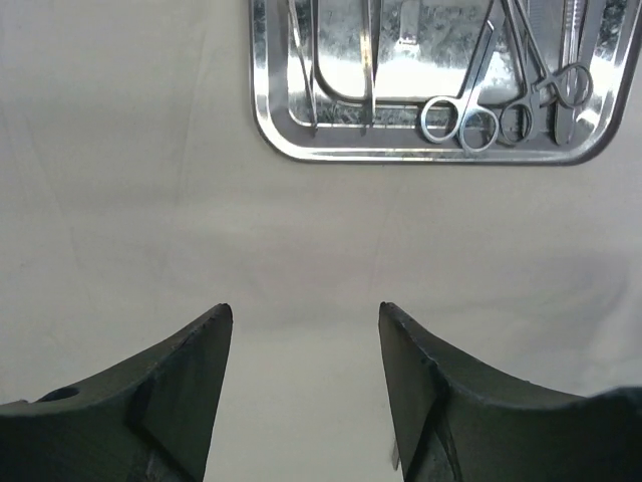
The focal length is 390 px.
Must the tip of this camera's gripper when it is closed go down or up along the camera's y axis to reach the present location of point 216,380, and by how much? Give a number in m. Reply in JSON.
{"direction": "down", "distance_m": 0.019}

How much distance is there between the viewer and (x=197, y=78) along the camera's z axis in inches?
8.57

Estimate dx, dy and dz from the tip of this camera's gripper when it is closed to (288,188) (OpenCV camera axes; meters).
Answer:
(-0.016, -0.060, 0.098)

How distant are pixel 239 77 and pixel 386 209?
0.122m

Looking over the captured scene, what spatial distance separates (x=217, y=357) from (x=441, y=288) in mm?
204

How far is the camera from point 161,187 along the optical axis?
0.766ft

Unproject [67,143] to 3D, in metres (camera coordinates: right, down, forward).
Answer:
(-0.146, -0.057, 0.217)

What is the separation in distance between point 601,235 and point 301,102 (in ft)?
0.816

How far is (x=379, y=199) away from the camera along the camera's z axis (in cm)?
25.9

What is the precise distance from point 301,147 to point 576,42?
0.186 metres

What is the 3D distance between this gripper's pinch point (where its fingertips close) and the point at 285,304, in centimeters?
12.8

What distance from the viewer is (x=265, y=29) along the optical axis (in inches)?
8.36

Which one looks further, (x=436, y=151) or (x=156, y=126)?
(x=436, y=151)

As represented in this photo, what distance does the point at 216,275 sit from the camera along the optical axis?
258 mm

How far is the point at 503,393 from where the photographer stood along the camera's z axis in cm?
6.8

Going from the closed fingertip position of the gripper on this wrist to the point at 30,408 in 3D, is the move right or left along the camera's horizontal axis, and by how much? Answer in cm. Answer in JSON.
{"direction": "left", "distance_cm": 3.7}

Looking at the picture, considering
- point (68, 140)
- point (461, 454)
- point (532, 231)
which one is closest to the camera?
point (461, 454)

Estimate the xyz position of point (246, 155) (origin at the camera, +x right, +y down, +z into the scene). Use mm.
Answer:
(-49, -54, 236)

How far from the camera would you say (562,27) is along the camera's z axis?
241 mm

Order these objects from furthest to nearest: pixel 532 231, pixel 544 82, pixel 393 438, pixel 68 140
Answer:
pixel 393 438 > pixel 532 231 > pixel 544 82 > pixel 68 140

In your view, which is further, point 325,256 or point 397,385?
point 325,256

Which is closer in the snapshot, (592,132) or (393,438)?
(592,132)

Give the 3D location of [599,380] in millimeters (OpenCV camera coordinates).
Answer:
(245, 122, 349)

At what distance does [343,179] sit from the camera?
25.1cm

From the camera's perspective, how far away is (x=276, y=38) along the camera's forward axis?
0.216 meters

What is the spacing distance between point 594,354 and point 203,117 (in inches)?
14.44

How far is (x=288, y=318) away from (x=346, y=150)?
0.123 meters
